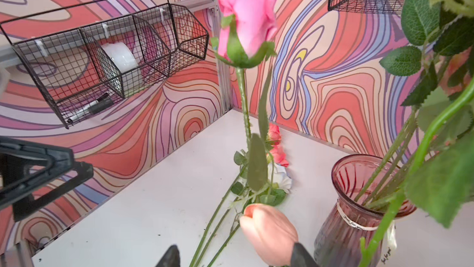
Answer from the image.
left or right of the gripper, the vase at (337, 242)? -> right
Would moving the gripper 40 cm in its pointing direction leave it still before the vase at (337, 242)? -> No
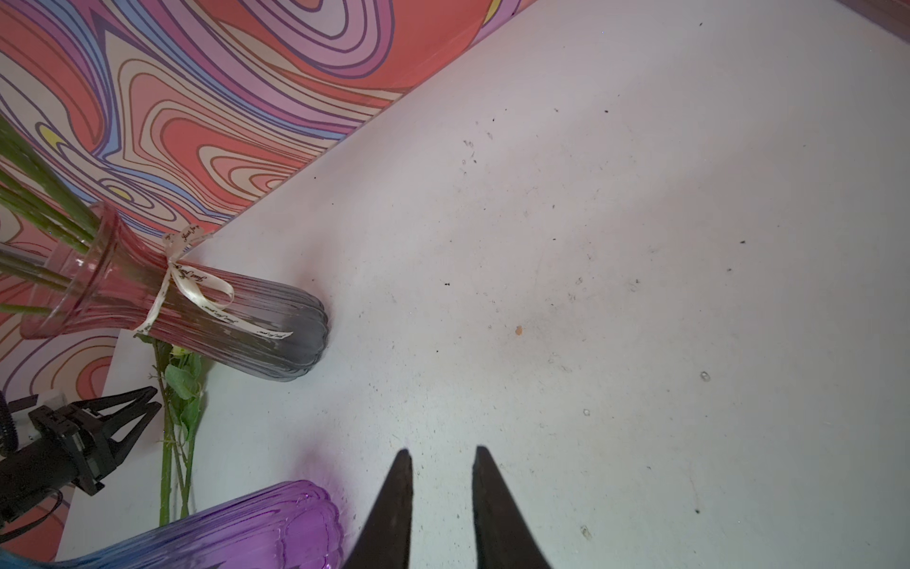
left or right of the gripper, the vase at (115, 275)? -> left
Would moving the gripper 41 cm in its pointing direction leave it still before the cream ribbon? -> No
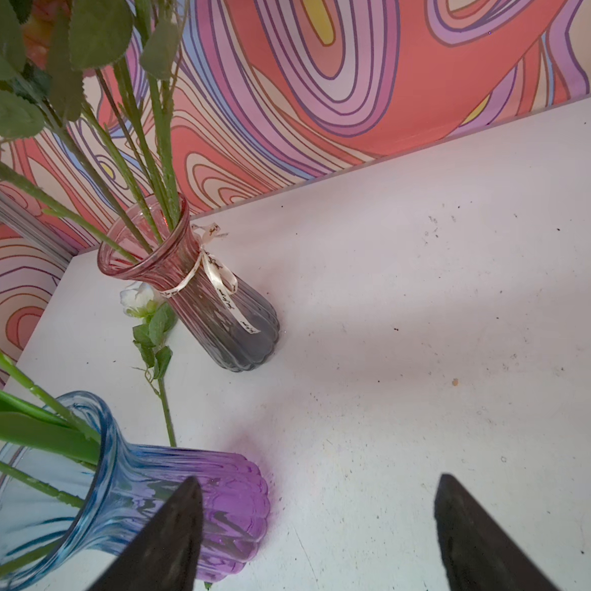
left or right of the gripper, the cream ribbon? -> left
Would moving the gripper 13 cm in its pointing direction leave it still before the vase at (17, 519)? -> No
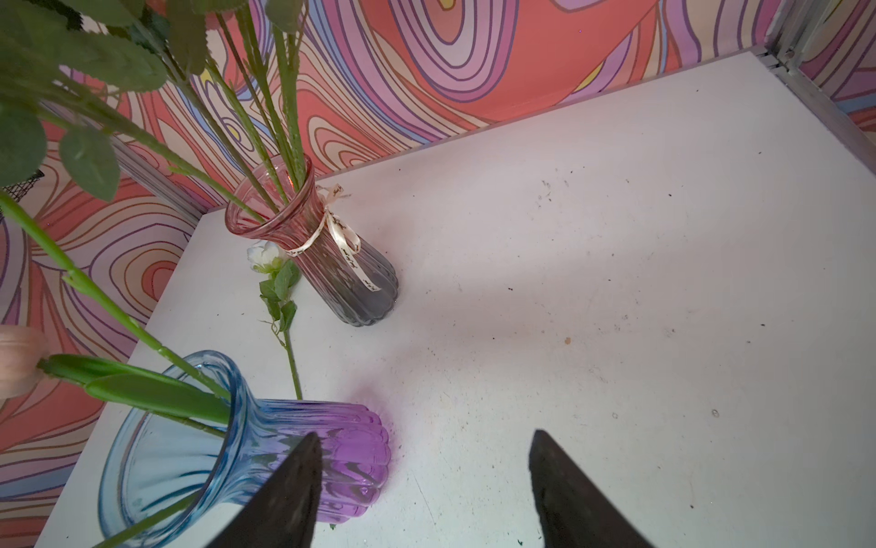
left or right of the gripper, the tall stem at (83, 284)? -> left
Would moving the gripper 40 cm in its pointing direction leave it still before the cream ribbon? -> No
